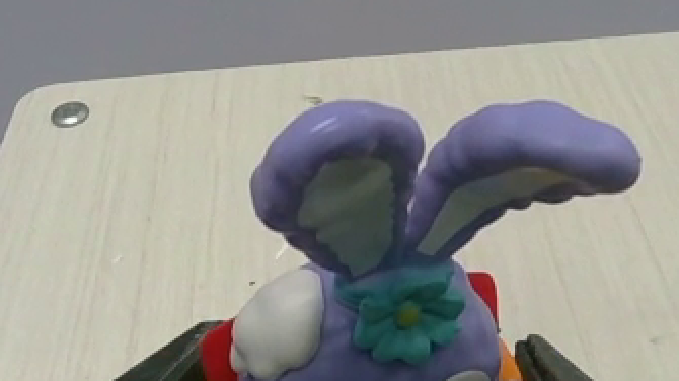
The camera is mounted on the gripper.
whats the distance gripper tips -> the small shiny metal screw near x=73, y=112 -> About 16.0 centimetres
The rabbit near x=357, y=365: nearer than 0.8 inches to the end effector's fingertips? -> No
